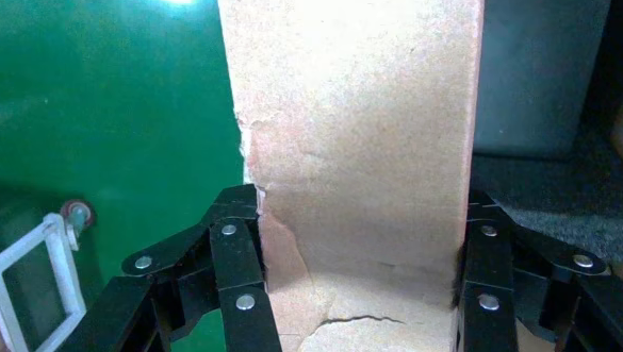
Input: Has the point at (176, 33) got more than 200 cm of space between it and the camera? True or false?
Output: False.
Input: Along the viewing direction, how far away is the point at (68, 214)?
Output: 145.7 cm.
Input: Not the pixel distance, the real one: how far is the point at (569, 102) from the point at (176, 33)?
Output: 91.5 cm.
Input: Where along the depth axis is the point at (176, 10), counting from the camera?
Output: 106.8 cm.
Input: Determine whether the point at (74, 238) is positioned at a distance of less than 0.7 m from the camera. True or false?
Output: False.
